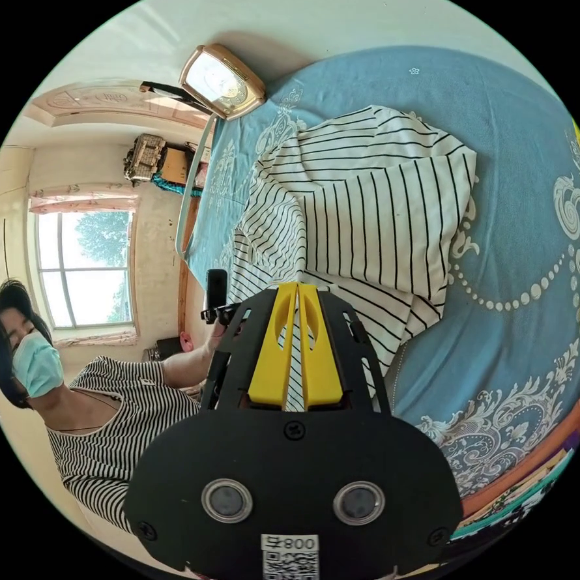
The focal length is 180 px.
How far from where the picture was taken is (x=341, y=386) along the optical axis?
0.204 ft

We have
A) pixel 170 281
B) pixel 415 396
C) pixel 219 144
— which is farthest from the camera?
pixel 170 281

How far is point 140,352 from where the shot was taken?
4050mm

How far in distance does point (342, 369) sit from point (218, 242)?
992mm

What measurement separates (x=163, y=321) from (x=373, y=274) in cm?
543.1

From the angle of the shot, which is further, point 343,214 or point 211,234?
point 211,234

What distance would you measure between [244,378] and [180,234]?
142.6 cm

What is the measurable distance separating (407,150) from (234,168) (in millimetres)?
847

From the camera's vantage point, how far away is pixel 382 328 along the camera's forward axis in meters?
0.345

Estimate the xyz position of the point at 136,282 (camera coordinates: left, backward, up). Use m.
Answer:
(3.611, -3.383, 0.171)

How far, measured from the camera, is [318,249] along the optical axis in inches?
18.24

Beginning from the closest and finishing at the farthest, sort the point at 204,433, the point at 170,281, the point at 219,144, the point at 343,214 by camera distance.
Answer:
the point at 204,433, the point at 343,214, the point at 219,144, the point at 170,281

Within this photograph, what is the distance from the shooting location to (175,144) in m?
1.973

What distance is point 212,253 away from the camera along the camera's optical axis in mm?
988

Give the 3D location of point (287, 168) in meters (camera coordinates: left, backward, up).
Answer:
(0.009, -0.521, 0.398)

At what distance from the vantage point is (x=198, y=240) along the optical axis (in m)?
1.177

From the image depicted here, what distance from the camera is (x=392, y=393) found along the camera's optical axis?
0.326m

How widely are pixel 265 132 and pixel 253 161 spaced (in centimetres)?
14.6

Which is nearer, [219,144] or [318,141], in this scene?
[318,141]

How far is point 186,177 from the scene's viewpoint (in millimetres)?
2442

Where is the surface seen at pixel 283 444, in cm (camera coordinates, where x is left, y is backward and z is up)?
(0.2, -4.1, -4.5)

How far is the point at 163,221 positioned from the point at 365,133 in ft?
14.040

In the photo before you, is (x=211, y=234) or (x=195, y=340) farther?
(x=195, y=340)
